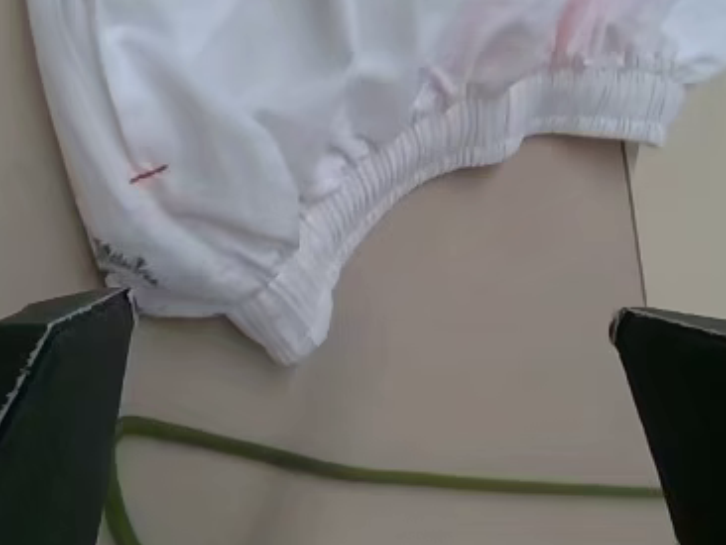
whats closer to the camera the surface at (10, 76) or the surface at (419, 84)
In the comparison between the surface at (10, 76) and the surface at (419, 84), the closer to the camera is the surface at (10, 76).
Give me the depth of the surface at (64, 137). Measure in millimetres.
From the lens, the surface at (64, 137) is about 171 millimeters away.
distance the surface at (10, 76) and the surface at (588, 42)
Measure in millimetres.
The straight-line distance between the surface at (10, 76) and the surface at (588, 42) is 189 millimeters.
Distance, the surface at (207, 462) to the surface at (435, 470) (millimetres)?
From the surface at (207, 462) to the surface at (435, 470) it is 76 millimeters.
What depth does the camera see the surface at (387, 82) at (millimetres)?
The camera sees the surface at (387, 82) at a depth of 212 millimeters.
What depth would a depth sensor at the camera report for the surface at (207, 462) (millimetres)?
The z-distance from the camera to the surface at (207, 462) is 192 millimeters.
